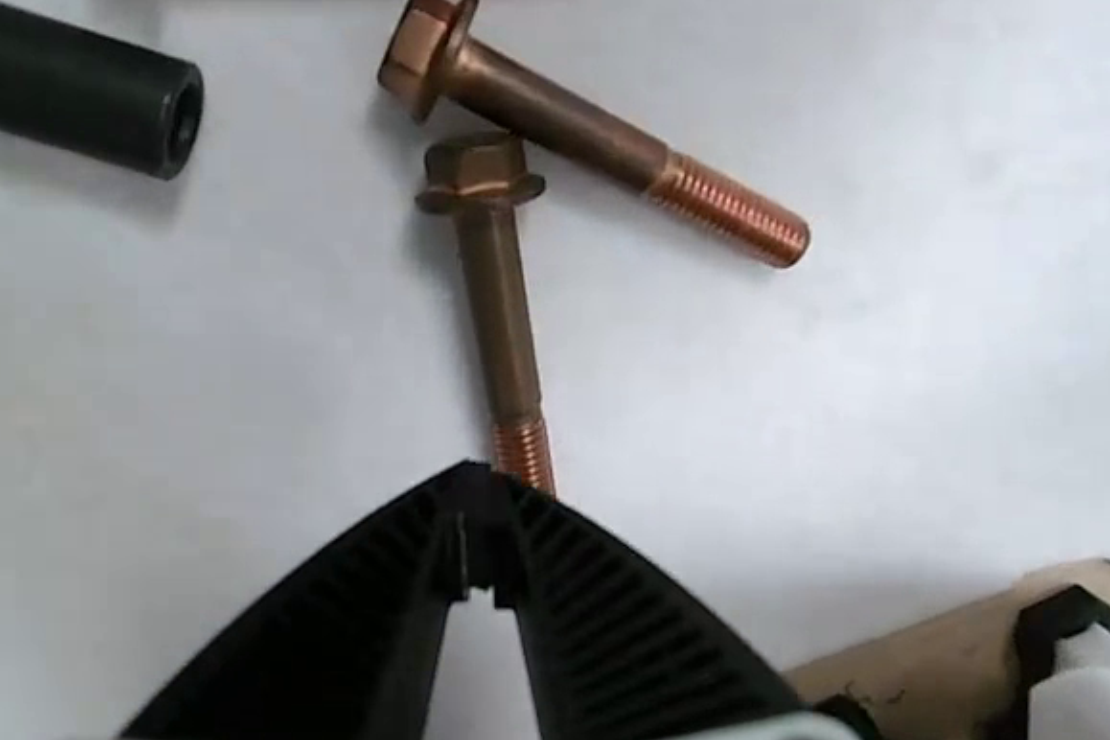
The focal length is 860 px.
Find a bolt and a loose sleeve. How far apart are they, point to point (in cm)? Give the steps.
Bolt: at (497, 319), depth ≈ 14.6 cm
Loose sleeve: at (60, 81), depth ≈ 12.5 cm
Difference in the image plane ≈ 7.0 cm
Depth difference = 14.6 - 12.5 = 2.1 cm
Total distance = sqrt(difference in the image plane^2 + depth difference^2) = sqrt(7.0^2 + 2.1^2) = 7.3 cm
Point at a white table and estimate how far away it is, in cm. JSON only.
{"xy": [919, 77], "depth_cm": 14.8}
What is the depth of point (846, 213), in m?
0.15
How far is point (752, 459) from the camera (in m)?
0.17
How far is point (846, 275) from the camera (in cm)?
15.7
